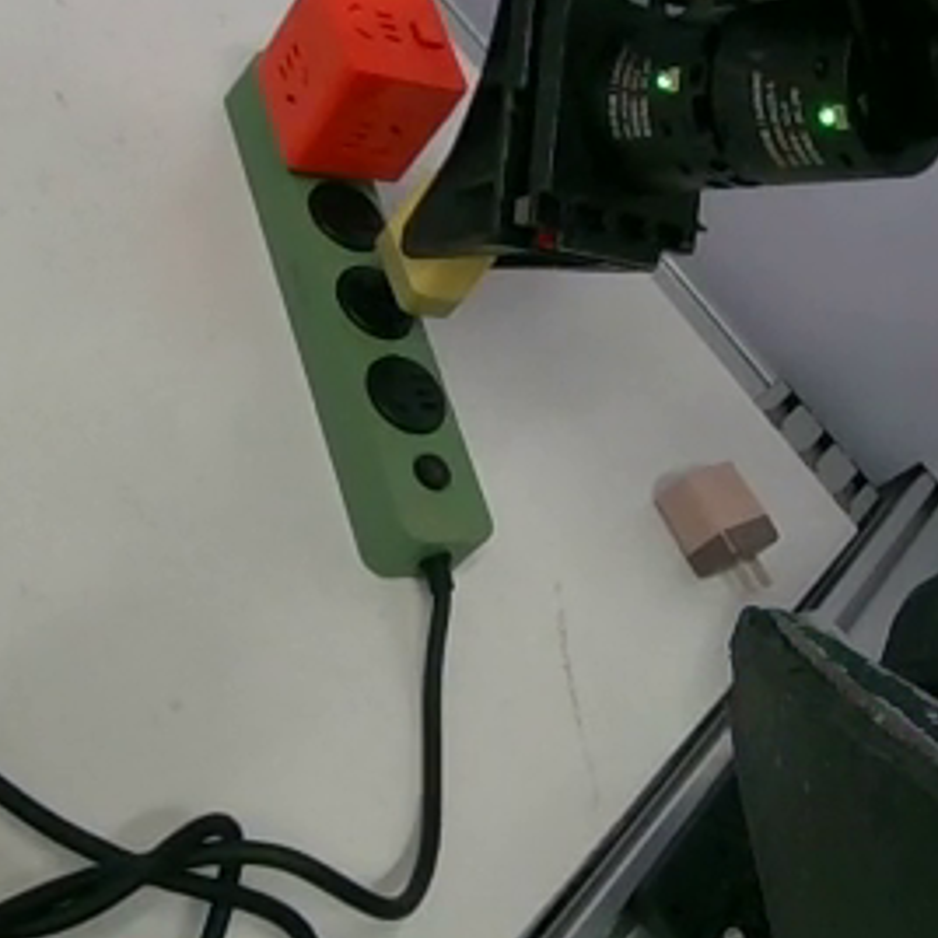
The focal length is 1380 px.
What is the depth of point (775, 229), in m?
0.783
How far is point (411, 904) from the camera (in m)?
0.449
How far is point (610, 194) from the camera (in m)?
0.461
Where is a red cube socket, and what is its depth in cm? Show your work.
Position in the image: (365, 82)
Endpoints: (277, 31), (436, 127)
Size in the image = sqrt((436 - 277)**2 + (127 - 31)**2) = 186 px
Actual size ~ 7.8 cm
Distance from the camera = focal length * actual size / size in the image = 1380 * 7.8 / 186 = 57.9 cm
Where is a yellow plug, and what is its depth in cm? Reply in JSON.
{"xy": [435, 285], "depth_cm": 53.1}
